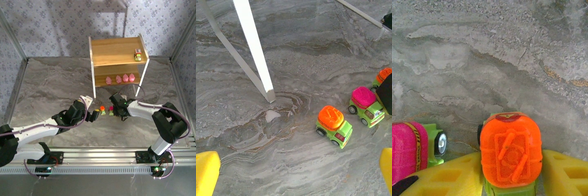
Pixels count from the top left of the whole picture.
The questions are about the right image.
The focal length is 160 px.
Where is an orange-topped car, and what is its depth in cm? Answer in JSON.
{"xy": [510, 153], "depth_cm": 6.2}
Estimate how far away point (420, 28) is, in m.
0.095
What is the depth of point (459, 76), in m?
0.096
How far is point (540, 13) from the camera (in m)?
0.093
